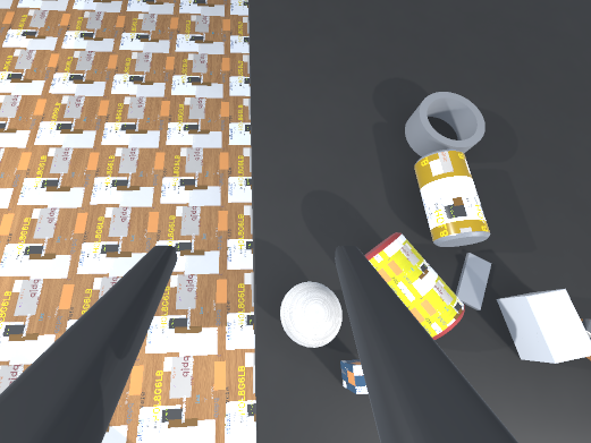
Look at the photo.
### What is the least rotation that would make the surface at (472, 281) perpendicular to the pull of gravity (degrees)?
~0 deg

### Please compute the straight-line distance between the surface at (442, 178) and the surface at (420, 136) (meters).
~0.088 m

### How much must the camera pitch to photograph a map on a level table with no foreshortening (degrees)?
~19 deg

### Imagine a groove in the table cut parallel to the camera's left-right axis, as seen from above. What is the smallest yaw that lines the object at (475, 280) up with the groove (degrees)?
~64 deg

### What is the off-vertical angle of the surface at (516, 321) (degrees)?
~0 deg

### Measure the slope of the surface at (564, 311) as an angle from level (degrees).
~0 deg

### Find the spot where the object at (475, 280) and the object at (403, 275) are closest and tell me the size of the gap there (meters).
~0.031 m

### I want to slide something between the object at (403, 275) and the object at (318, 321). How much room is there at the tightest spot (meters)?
~0.041 m

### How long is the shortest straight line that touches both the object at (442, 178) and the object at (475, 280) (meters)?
~0.013 m

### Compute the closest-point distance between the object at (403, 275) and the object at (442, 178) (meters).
~0.041 m

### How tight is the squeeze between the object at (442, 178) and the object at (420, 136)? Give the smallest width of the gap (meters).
~0.011 m

